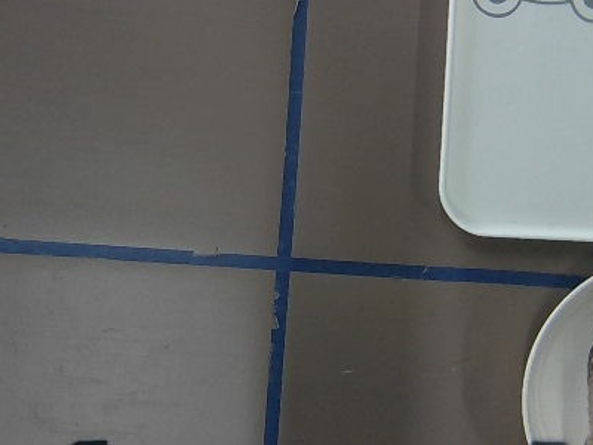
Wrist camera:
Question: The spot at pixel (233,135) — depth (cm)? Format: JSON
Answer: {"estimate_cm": 47.8}

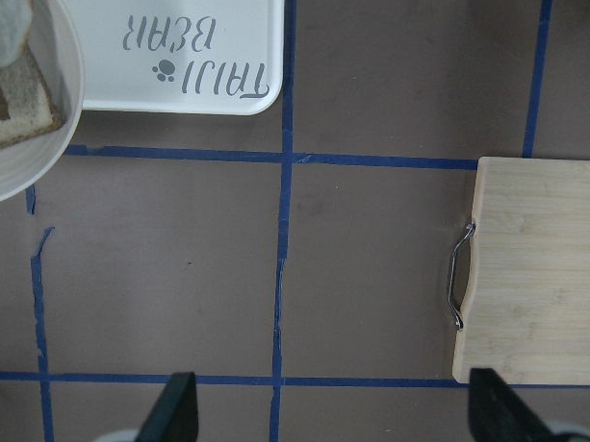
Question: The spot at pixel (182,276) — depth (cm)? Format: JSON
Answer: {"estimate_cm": 45.4}

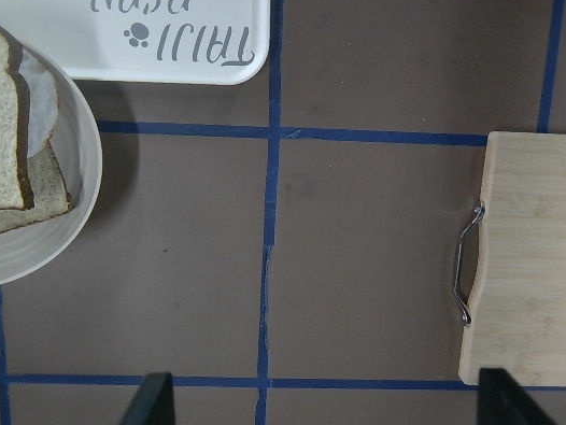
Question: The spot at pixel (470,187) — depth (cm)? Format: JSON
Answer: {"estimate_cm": 44.8}

